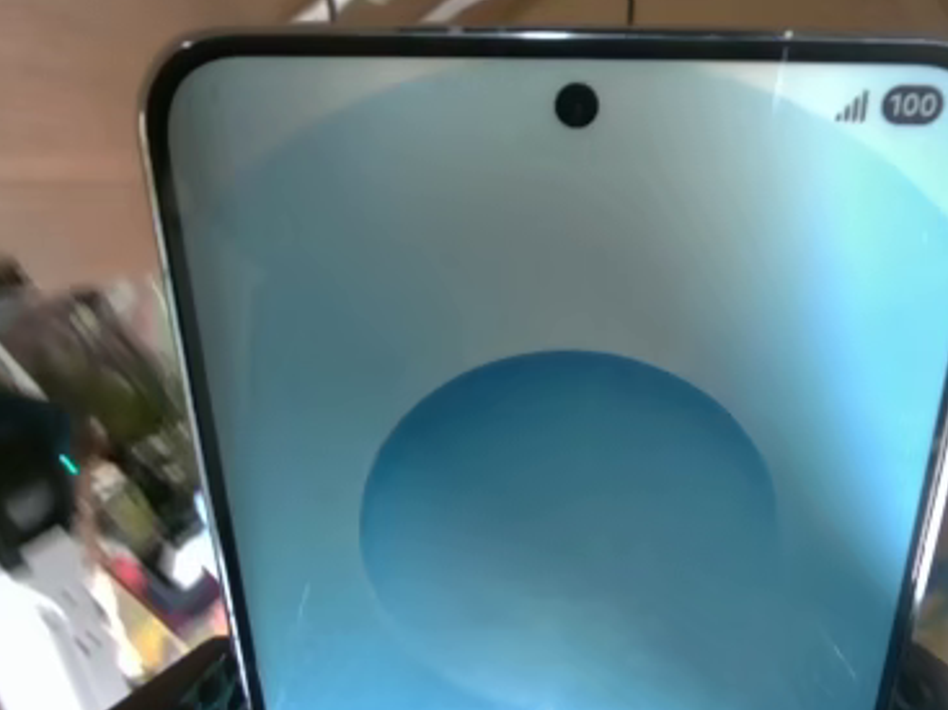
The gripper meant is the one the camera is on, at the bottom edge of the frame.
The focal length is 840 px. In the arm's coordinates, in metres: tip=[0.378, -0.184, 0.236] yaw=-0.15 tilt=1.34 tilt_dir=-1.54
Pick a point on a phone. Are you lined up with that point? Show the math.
Phone: pixel (579, 264)
Spot straight below the gripper: (559, 680)
Error right in the image ≈ 0.031 m
Error up in the image ≈ 0.017 m
Image right, in the arm's axes = (cos(yaw), sin(yaw)) = (cos(-0.15), sin(-0.15)) = (0.989, -0.149)
Image up, in the arm's axes = (-sin(yaw), cos(yaw)) = (0.149, 0.989)
Move = error right · image right + error up · image up = 0.031 · (0.989, -0.149) + 0.017 · (0.149, 0.989) = (0.033, 0.012) m
Goal = tip + move = (0.378, -0.184) + (0.033, 0.012) = (0.411, -0.172) m
Length of the move = √(0.033² + 0.012²) = 0.035 m
Lined up (within 0.02 m)? 0.035 ≥ 0.02, so no
